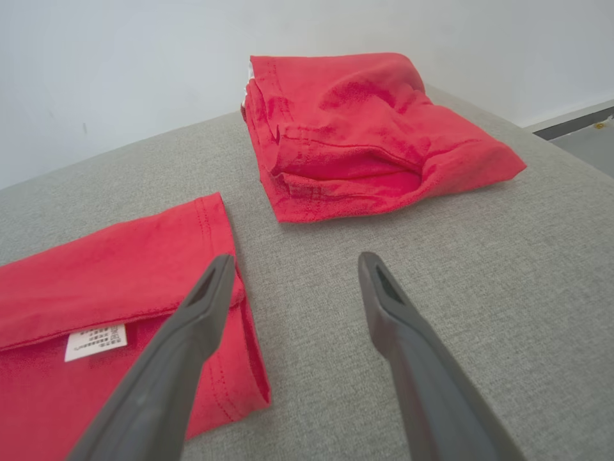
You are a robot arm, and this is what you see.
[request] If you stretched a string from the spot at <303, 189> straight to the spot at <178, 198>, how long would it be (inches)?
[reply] roughly 4.6 inches
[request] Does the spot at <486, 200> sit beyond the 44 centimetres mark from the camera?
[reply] No.
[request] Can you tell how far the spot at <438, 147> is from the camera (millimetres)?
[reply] 188 millimetres.
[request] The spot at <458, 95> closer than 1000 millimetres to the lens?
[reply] Yes.
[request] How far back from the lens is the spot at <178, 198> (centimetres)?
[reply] I'd say 24.2 centimetres.
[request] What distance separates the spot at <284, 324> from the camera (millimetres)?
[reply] Roughly 152 millimetres.
